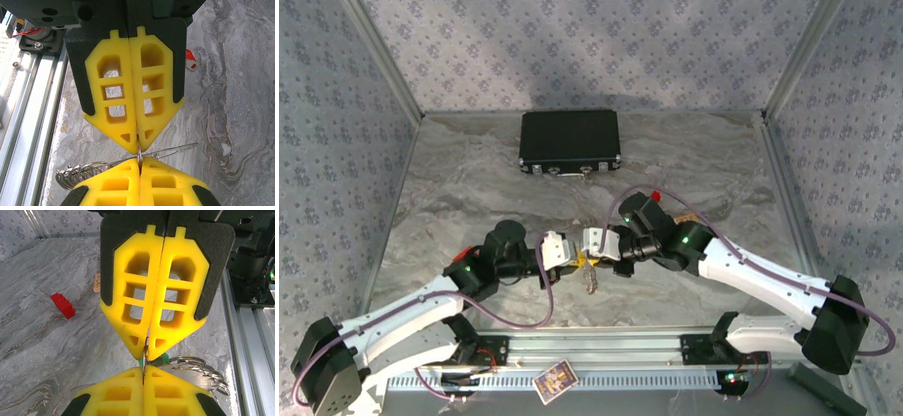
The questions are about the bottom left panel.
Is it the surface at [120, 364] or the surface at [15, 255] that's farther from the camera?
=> The surface at [15, 255].
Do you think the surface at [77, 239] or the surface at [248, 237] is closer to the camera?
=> The surface at [248, 237].
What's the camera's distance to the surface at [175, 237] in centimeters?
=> About 6.5 centimeters.
